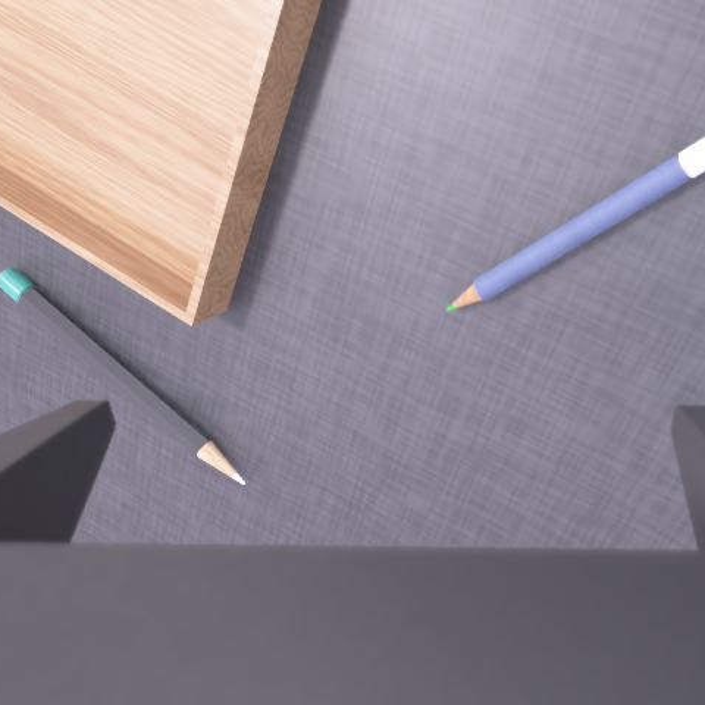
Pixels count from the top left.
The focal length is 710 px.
Before grasping point (74,379), does the gripper need to go left? True or false?
Answer:
True
Along the gripper's pointing direction, would the pencil at (113,370) lie beyond a 9 centimeters advance? True or false?
Answer:
True
In gripper-forward terms, how far away is the pen at (594,221) from the tips (cm)?
Answer:
Roughly 12.7 centimeters
How big is the sideways gap from the hand to the pencil at (113,370), and which way (cm)?
Answer:
Left by 14.6 centimeters
Should you shift left or right to be lined up with the pen at (594,221)?
Answer:
Right
How much farther forward along the gripper's pointing direction is point (532,100) than the fingertips (cm)?
Answer:
Roughly 15.0 centimeters
Would moving the gripper 10 centimeters in its pointing direction leave it still before point (132,539)? True or false?
Answer:
True
